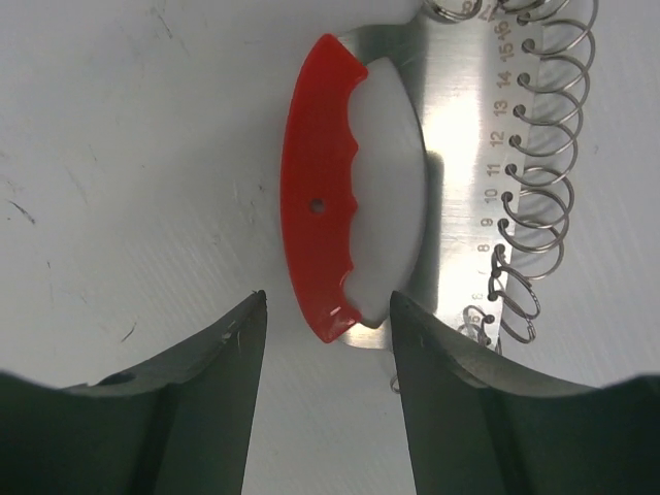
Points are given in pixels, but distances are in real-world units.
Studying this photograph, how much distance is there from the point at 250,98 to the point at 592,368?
17.9 cm

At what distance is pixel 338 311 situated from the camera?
17.2cm

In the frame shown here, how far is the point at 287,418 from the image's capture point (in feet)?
0.638

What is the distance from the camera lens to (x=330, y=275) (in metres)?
0.167

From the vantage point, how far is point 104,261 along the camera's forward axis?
7.04 inches

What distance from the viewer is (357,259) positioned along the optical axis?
0.541 feet

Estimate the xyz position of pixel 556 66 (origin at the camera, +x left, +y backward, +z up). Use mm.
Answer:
(-75, -133, 62)

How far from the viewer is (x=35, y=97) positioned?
159 millimetres

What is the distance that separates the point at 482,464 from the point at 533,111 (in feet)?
0.399

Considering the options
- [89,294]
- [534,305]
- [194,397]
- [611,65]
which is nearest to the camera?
[194,397]

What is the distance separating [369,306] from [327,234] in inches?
1.42

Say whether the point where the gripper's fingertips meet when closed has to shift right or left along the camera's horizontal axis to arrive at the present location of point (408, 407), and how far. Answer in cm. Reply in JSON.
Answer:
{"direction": "right", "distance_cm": 2.4}

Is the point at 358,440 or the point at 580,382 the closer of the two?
the point at 580,382

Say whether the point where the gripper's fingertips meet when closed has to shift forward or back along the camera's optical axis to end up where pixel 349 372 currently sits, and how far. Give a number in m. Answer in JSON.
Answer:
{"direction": "forward", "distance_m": 0.033}

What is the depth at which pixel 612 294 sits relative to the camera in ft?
0.522

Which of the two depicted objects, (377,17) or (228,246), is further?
(228,246)

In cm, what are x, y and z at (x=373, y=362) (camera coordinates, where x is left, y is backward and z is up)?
(-1.9, -18.0, -4.9)

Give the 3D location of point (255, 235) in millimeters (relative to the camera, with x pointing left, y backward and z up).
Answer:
(32, -167, 7)

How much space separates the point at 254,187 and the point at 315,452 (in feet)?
0.437

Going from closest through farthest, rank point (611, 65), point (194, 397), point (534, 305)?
point (194, 397) < point (611, 65) < point (534, 305)

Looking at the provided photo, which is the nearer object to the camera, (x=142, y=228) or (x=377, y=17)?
(x=377, y=17)

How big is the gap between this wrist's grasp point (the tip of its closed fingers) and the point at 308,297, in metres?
0.024

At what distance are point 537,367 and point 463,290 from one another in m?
0.051

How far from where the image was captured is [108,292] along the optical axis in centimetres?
18.3

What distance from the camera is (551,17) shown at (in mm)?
129

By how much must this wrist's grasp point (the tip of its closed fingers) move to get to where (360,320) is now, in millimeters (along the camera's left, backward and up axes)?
(-14, -24, -11)

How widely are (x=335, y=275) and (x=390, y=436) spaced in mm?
86
